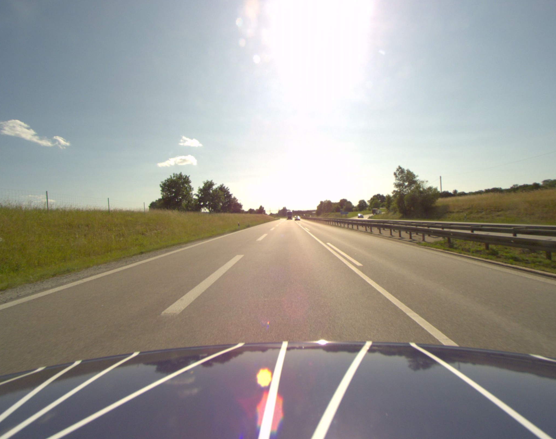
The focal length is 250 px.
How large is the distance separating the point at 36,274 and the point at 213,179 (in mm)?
54315

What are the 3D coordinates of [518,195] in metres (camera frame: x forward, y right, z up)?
(33.34, 33.35, 3.36)

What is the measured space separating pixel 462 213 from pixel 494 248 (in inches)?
1417

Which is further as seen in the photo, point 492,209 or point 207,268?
point 492,209

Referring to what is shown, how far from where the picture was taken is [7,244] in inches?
415

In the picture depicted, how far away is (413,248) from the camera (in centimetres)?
1108

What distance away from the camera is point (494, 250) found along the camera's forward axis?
8.55m

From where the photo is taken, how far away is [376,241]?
14392mm

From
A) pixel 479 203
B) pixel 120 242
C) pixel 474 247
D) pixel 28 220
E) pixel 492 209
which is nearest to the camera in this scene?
pixel 474 247

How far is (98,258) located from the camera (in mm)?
12701

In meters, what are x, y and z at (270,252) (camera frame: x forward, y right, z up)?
(11.31, -0.35, -1.51)

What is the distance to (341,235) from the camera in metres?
19.1

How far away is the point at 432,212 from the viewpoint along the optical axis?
147 ft

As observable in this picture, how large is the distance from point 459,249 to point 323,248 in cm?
548

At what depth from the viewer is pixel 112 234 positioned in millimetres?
16566

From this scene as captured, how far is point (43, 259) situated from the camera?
34.2 feet

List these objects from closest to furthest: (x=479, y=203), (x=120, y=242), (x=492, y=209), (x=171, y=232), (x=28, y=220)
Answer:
(x=28, y=220) < (x=120, y=242) < (x=171, y=232) < (x=492, y=209) < (x=479, y=203)

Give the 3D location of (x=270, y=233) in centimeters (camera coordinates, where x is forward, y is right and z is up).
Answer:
(2352, -66, -131)

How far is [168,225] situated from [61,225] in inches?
415

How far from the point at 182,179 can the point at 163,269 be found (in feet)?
119

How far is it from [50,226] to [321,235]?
16.7m

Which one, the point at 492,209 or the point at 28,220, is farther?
the point at 492,209
